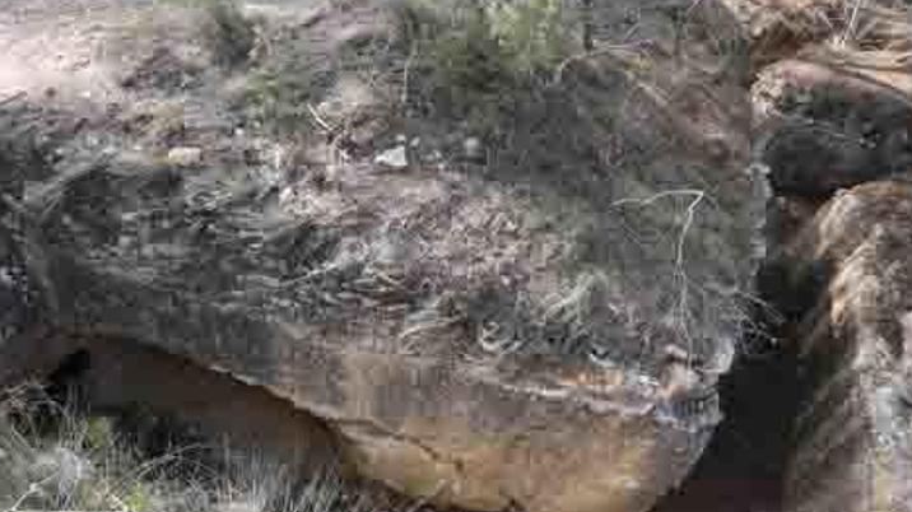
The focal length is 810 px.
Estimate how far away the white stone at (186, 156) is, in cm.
325.0
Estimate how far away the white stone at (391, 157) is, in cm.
329.7
